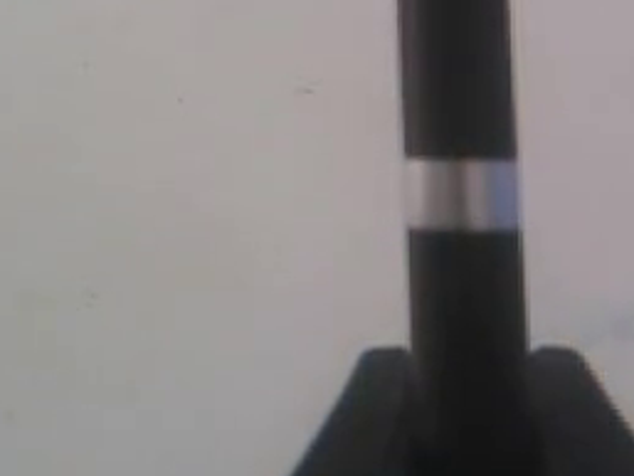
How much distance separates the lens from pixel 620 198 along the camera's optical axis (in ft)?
1.165

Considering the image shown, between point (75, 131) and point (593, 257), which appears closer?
point (593, 257)

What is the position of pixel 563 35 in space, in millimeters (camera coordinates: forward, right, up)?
(414, 86, 70)

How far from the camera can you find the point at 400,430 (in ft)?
0.348

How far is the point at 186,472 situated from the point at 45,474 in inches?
1.68

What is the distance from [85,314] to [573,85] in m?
0.173

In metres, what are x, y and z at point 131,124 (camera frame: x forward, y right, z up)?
(0.456, -0.068, 0.042)

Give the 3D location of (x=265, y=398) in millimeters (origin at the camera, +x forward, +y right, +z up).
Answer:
(347, -14, -44)

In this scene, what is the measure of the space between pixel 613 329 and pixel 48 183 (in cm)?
21.7

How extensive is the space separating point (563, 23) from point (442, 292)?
33.5 cm

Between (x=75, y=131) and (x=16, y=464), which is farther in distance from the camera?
(x=75, y=131)

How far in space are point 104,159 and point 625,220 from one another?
0.194m

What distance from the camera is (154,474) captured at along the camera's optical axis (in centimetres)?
34.2

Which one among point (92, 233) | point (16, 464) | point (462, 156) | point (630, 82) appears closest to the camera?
point (462, 156)

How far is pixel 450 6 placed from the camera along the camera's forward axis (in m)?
0.101

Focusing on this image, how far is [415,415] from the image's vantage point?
4.12 inches

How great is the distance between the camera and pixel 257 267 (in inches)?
15.11

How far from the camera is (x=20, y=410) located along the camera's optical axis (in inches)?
14.72

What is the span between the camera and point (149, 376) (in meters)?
0.367

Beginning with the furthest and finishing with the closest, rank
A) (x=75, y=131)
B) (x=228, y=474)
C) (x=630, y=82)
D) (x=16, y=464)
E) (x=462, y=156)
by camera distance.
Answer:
1. (x=75, y=131)
2. (x=630, y=82)
3. (x=16, y=464)
4. (x=228, y=474)
5. (x=462, y=156)

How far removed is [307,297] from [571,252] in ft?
0.262

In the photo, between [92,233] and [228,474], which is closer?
[228,474]

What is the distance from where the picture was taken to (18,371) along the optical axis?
0.385 metres
